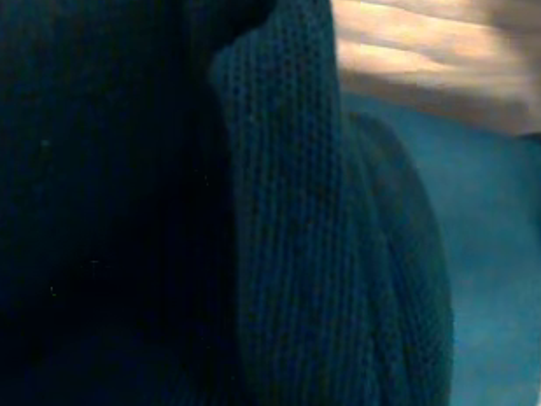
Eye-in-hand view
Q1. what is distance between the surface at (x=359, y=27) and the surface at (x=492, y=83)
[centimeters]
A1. 7cm

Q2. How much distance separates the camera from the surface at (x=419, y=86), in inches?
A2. 10in

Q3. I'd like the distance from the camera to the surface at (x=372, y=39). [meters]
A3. 0.24m

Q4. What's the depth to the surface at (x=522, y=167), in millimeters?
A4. 213mm

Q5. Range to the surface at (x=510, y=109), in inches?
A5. 10in

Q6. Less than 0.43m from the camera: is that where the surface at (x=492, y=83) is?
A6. yes

